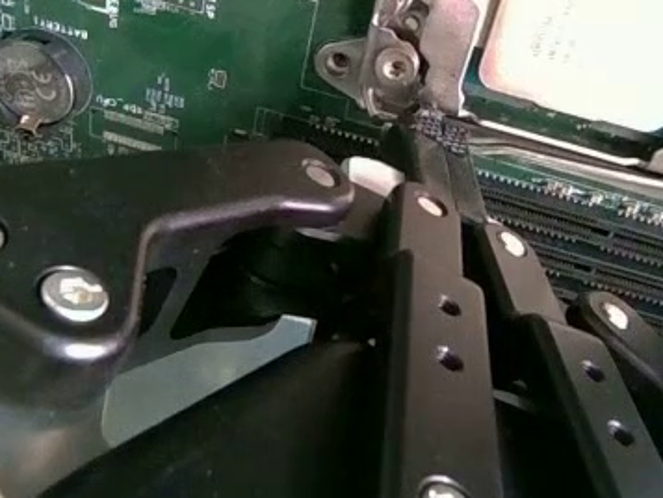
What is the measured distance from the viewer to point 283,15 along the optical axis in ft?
0.494

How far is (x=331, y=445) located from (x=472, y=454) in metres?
0.014

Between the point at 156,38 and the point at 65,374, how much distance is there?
106 millimetres

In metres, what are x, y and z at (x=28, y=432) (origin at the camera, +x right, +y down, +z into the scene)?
(-0.029, 0.018, 0.074)

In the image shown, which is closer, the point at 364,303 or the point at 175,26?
the point at 364,303

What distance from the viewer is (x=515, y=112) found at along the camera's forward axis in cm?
14.8

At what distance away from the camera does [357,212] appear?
12.1cm

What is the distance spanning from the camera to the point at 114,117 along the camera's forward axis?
174 mm

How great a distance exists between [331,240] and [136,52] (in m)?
0.077

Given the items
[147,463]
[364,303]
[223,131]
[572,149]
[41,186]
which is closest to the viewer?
[147,463]

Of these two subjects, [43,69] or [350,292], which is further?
[43,69]

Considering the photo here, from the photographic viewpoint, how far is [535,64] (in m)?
0.136

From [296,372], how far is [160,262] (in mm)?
23

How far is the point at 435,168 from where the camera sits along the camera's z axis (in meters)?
0.139

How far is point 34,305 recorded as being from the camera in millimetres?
73

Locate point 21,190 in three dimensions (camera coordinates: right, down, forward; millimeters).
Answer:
(-35, -7, 85)

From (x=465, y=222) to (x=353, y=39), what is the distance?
0.047 m

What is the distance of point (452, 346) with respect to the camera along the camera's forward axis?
3.52 inches

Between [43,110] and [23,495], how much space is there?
12.0cm

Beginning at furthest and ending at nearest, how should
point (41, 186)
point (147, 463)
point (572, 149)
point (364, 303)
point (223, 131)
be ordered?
point (223, 131) > point (572, 149) > point (364, 303) > point (41, 186) > point (147, 463)

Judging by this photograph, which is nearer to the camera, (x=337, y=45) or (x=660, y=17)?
(x=660, y=17)

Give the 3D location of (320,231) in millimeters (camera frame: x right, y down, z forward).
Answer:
(-2, -3, 115)

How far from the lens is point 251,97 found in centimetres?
16.3
